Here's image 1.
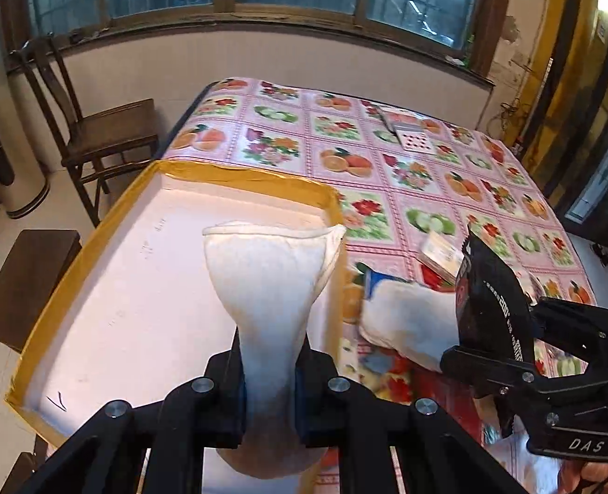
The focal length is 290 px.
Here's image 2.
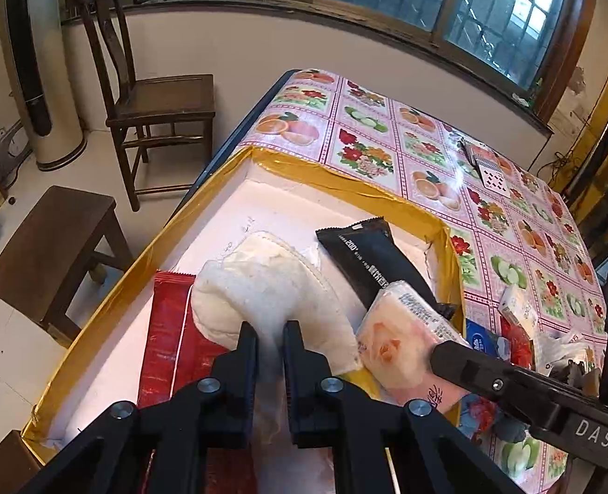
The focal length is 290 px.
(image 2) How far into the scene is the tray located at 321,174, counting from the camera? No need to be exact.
about 28 centimetres
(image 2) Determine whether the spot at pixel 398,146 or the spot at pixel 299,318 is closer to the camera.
the spot at pixel 299,318
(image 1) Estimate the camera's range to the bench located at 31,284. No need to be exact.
about 48 centimetres
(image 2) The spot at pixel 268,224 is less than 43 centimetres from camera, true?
yep
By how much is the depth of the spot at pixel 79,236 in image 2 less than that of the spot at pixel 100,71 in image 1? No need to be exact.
47 centimetres
